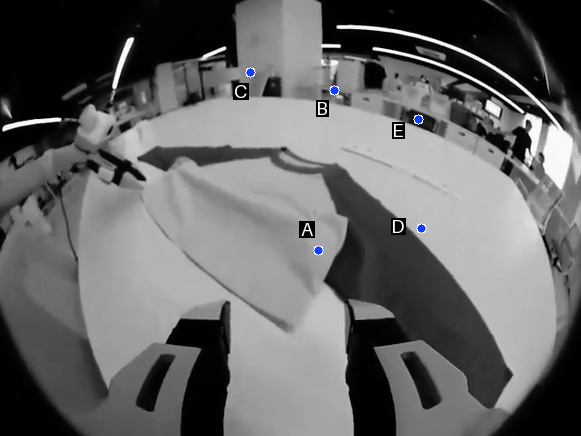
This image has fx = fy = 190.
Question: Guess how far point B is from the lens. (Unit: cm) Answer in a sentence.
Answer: The distance between the camera and point B comes out to 199.1 cm.

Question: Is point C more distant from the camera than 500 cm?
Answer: no

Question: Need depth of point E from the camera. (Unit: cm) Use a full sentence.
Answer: In camera coordinates, point E has a depth of 218.9 cm.

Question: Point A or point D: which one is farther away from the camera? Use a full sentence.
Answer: Between point A and point D, the greater distance from the camera belongs to point D.

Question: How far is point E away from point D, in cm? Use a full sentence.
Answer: Going straight from point E to point D covers 312.5 cm.

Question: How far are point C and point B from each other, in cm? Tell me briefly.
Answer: Straight-line distance, point C to point B: 149.1 cm.

